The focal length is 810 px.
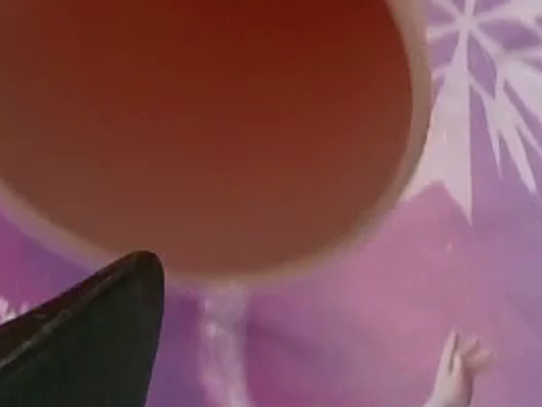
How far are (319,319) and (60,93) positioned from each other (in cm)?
17.1

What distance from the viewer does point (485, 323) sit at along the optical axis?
0.299 metres

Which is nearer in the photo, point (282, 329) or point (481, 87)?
point (481, 87)

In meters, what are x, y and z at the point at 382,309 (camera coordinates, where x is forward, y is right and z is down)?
(0.304, 0.043, 0.040)

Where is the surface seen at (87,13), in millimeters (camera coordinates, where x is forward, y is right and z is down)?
(178, -39, -41)

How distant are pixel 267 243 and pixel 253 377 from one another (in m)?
0.192

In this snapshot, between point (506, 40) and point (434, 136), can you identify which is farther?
point (434, 136)

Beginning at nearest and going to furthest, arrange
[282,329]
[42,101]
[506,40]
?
[42,101], [506,40], [282,329]

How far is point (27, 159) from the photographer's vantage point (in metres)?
0.155

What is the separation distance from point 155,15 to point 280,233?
0.241ft

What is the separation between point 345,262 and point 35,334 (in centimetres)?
19.8

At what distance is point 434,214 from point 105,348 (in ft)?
0.580

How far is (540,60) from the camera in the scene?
9.63 inches

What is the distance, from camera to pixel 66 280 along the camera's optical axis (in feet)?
1.064

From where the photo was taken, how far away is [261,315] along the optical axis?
1.036 feet

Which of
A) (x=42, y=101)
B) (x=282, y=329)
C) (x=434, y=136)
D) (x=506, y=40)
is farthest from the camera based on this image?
(x=282, y=329)

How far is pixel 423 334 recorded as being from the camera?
30.7 cm

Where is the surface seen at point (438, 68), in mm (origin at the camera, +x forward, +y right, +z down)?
(254, 54, -43)

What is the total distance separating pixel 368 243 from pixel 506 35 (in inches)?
3.56

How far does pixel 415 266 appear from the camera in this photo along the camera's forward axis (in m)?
0.292

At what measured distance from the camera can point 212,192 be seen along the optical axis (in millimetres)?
166

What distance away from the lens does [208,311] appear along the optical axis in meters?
0.319

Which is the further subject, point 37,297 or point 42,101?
point 37,297
